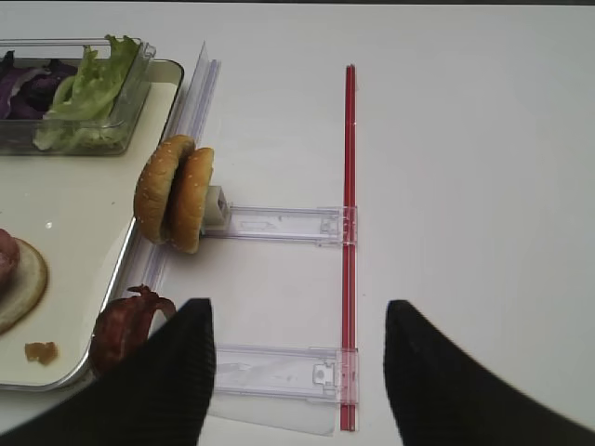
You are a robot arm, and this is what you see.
The along-axis distance from the fingertips to the red strip at column 349, row 187 works out to 12.2 inches.
The lateral move that lines the hand up with the red strip at column 349, row 187 is 1.9 inches right.
